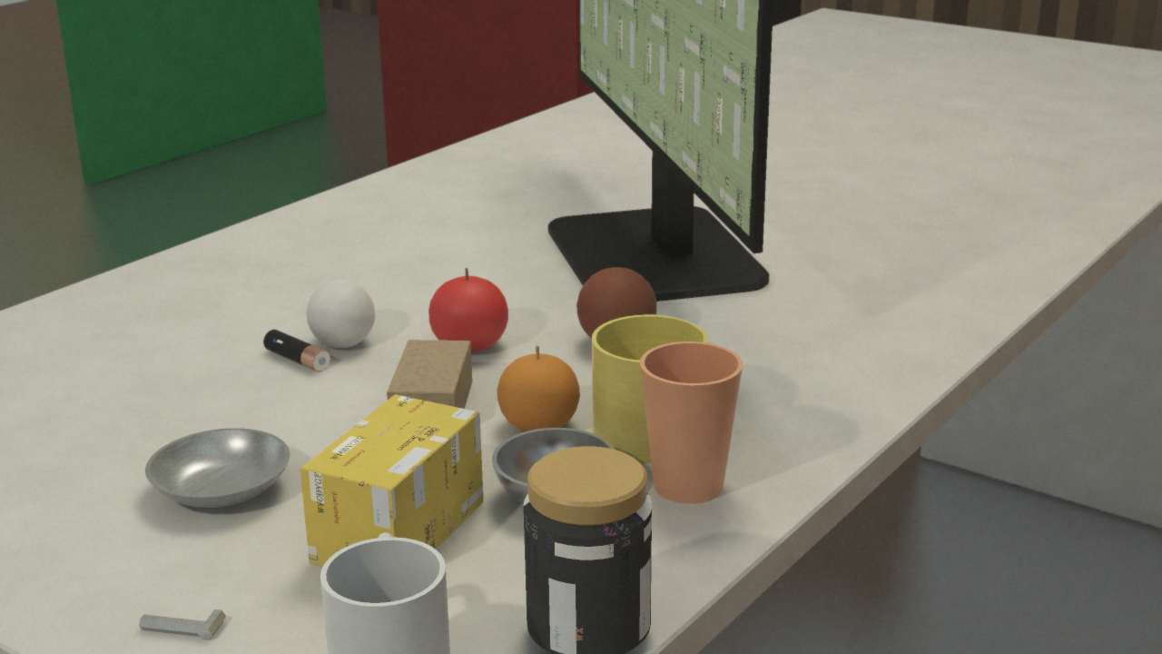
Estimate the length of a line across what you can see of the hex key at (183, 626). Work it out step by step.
Real size ≈ 4.8 cm
Edge pixels: (141, 629), (220, 624)
Apparent size = √((220 − 141)² + (629 − 624)²) = 79 px
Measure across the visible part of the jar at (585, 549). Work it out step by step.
Real size ≈ 7.0 cm
Edge pixels: (525, 549), (651, 549)
Apparent size = 651 − 525 = 126 px
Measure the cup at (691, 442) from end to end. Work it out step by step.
Real size ≈ 11.0 cm
Edge pixels: (691, 341), (691, 503)
Apparent size = 503 − 341 = 162 px
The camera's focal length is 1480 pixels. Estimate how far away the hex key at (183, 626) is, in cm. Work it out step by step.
Distance from the camera = focal length × real size ÷ apparent size = 1480 × 4.8 ÷ 79 = 89.9 cm
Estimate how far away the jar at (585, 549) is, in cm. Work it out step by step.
Distance from the camera = focal length × real size ÷ apparent size = 1480 × 7.0 ÷ 126 = 82.2 cm
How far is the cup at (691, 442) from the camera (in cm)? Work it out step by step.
Distance from the camera = focal length × real size ÷ apparent size = 1480 × 11.0 ÷ 162 = 100.5 cm
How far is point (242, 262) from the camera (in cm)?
142.0
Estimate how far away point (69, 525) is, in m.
0.983
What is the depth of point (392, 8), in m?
2.753
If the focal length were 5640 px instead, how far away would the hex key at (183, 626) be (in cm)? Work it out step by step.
Distance from the camera = focal length × real size ÷ apparent size = 5640 × 4.8 ÷ 79 = 342.7 cm
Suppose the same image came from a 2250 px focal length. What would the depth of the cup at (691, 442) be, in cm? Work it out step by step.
Distance from the camera = focal length × real size ÷ apparent size = 2250 × 11.0 ÷ 162 = 152.8 cm
